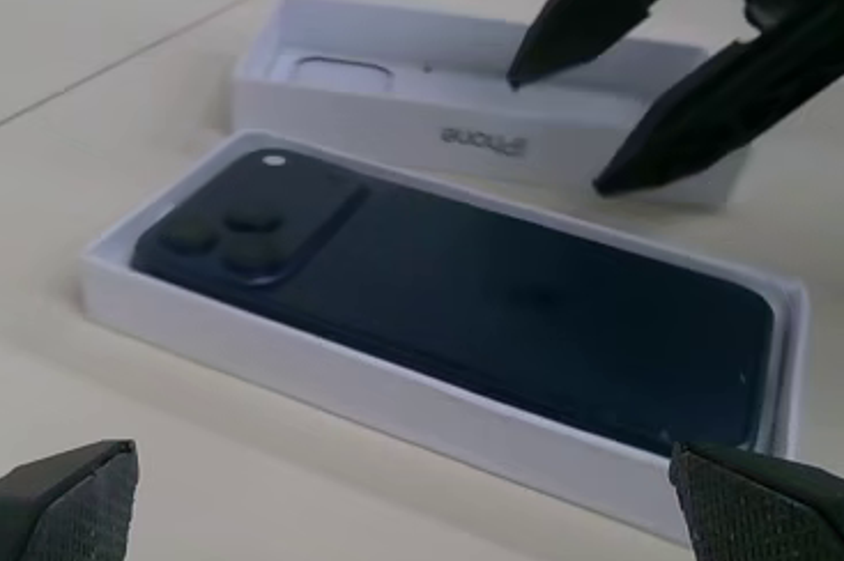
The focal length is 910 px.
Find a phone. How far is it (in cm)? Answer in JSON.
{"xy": [371, 237], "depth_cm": 24.6}
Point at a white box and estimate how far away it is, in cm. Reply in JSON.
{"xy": [594, 472], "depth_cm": 19.5}
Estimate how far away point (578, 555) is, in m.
0.19
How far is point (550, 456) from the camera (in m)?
0.20
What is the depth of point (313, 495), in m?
0.20
